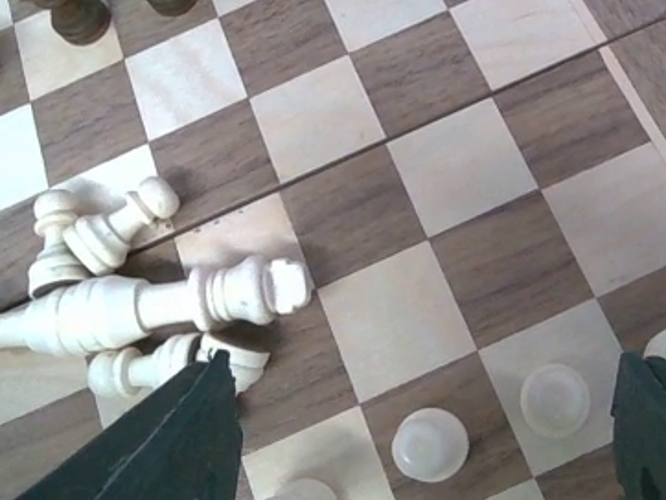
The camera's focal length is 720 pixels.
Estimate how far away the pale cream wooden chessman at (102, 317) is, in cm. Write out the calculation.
Actual span ≈ 1.6 cm
Opposite edges: (96, 278), (107, 347)
Apparent span = √((107 - 96)² + (347 - 278)²) = 70 px
Distance = focal length · actual span / apparent span = 720 · 1.6 / 70 = 16.5 cm
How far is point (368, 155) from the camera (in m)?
0.190
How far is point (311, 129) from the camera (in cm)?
19.5
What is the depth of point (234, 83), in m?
0.204
